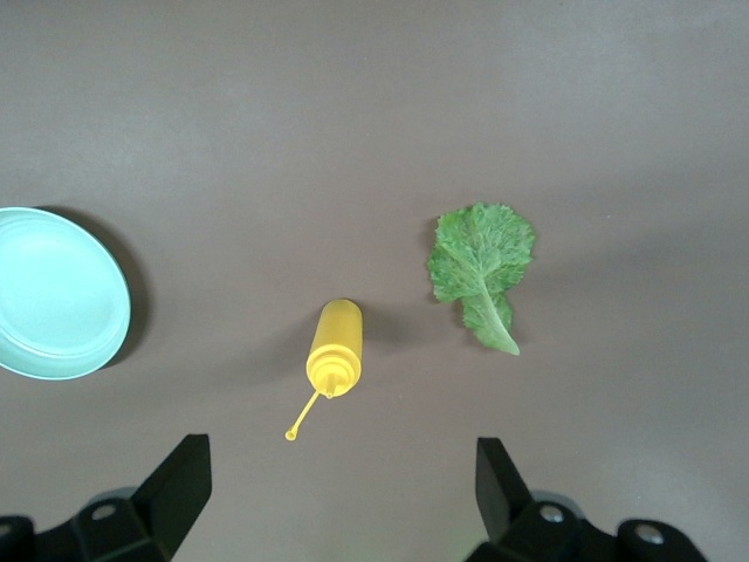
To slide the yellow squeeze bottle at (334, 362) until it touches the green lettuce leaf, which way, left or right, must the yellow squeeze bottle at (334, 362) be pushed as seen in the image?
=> right
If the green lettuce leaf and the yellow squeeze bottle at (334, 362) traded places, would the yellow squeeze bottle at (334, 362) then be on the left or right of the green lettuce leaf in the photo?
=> right
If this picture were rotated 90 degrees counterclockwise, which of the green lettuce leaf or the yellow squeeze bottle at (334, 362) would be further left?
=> the green lettuce leaf
